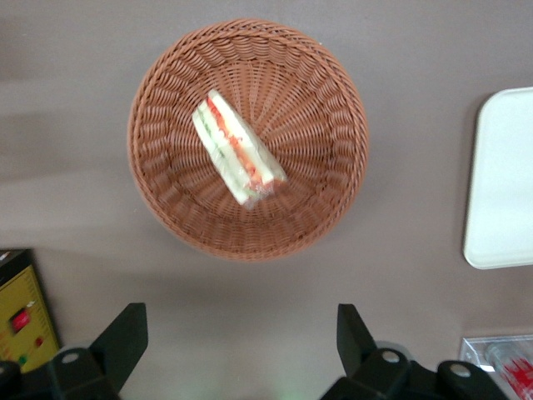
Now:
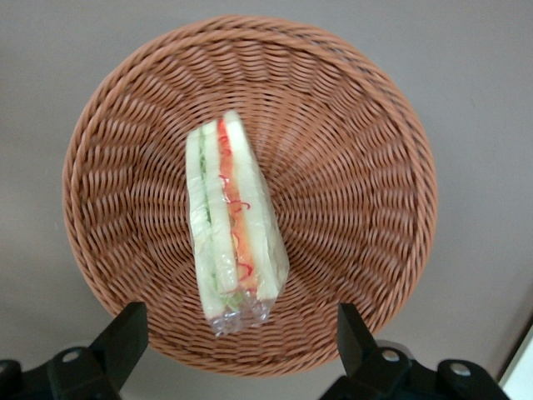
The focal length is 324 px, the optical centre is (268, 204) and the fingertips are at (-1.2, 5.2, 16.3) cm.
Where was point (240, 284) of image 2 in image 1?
[252, 179]
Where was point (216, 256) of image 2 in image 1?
[233, 170]
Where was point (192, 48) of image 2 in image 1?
[174, 62]
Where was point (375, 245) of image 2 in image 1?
[337, 140]
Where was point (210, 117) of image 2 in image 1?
[200, 100]
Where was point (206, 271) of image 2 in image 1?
[232, 180]
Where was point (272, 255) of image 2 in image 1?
[265, 160]
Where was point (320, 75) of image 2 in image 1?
[254, 45]
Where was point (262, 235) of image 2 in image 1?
[254, 150]
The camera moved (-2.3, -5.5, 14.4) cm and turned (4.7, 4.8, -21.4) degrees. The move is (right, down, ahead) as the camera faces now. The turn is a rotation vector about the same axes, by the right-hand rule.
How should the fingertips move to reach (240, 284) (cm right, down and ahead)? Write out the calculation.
Match in image 1: (252, 179)
Lens distortion: small
Corrected for the turn = (252, 179) rotated by (-4.7, -4.8, 21.4) degrees = (231, 196)
Disparity in y = 196 - 284 = -88 px
Pixels from centre = 196 - 204 = -8 px
Depth = (focal length * move down - pixels from centre * move ahead) / disparity = (324 * (-5.5) - (-8) * 14.4) / (-88) = (-1782 - (-115.2)) / (-88) = -1666.8 / (-88) = 18.9 cm
Right of the camera = (x - centre x) * depth / focal length = (240 - 268) * 18.9 / 324 = -1.6 cm
Down from the camera = (y - centre y) * depth / focal length = (284 - 204) * 18.9 / 324 = 4.7 cm
Offset = (right, down, depth) - fingertips = (-1.6, 4.7, 18.9) - (-1.2, 5.2, 16.3) = (-0.4, -0.5, 2.6) cm
Is that point where the fingertips would close? no
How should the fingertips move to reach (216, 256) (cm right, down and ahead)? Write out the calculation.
Match in image 1: (233, 170)
Lens distortion: small
Corrected for the turn = (233, 170) rotated by (-4.7, -4.8, 21.4) degrees = (216, 180)
Disparity in y = 180 - 256 = -76 px
Pixels from centre = 180 - 204 = -24 px
Depth = (focal length * move down - pixels from centre * move ahead) / disparity = (324 * (-5.5) - (-24) * 14.4) / (-76) = (-1782 - (-345.6)) / (-76) = -1436.4 / (-76) = 18.9 cm
Right of the camera = (x - centre x) * depth / focal length = (216 - 268) * 18.9 / 324 = -3.0 cm
Down from the camera = (y - centre y) * depth / focal length = (256 - 204) * 18.9 / 324 = 3.0 cm
Offset = (right, down, depth) - fingertips = (-3.0, 3.0, 18.9) - (-1.2, 5.2, 16.3) = (-1.8, -2.2, 2.6) cm
Is that point where the fingertips would close? no
